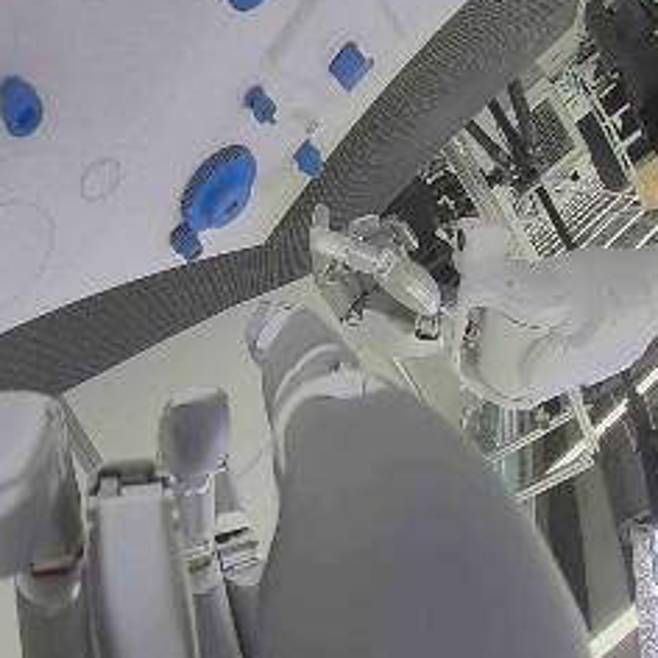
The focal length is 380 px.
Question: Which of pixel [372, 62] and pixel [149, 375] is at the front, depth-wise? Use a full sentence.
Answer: Looking at pixel [372, 62] and pixel [149, 375], what sits nearer the lens is pixel [372, 62].

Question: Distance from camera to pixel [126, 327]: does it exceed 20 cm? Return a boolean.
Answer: True

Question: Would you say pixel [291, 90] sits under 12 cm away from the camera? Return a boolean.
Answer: False

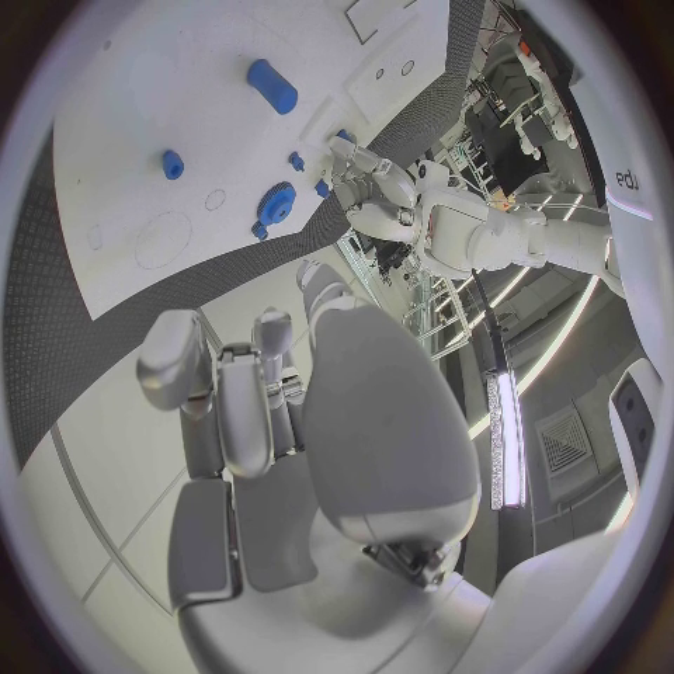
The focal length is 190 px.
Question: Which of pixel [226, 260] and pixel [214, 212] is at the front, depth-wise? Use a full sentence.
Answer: Looking at pixel [226, 260] and pixel [214, 212], what sits nearer the lens is pixel [214, 212].

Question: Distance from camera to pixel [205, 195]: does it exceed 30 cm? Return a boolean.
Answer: False

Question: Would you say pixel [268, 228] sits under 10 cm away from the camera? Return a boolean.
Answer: False

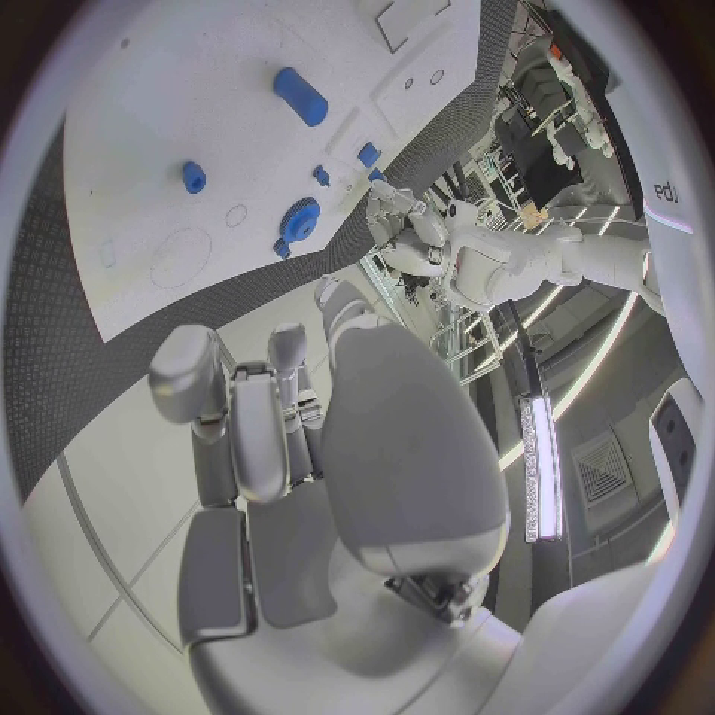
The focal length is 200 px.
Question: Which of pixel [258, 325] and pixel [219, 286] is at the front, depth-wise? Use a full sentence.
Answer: Looking at pixel [258, 325] and pixel [219, 286], what sits nearer the lens is pixel [219, 286].

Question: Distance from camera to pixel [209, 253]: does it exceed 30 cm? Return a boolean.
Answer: False

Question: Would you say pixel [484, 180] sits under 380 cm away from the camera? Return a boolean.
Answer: True

